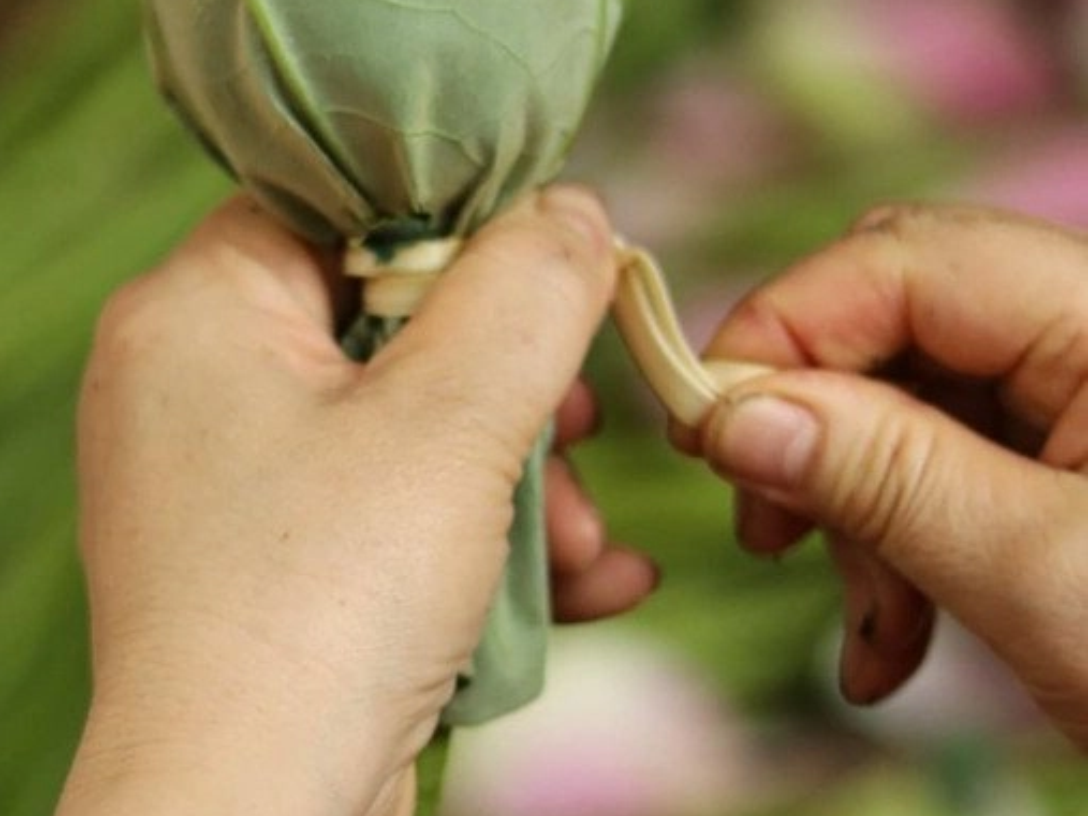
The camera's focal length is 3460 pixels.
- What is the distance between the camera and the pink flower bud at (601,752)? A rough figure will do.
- 82 centimeters.
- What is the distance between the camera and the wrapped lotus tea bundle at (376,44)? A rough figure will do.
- 52 centimeters.
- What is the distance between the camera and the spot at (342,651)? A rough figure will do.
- 52 centimeters.
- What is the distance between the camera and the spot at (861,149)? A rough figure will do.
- 90 centimeters.
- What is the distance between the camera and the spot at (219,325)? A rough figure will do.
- 55 centimeters.
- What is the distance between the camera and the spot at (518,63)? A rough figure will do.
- 53 centimeters.
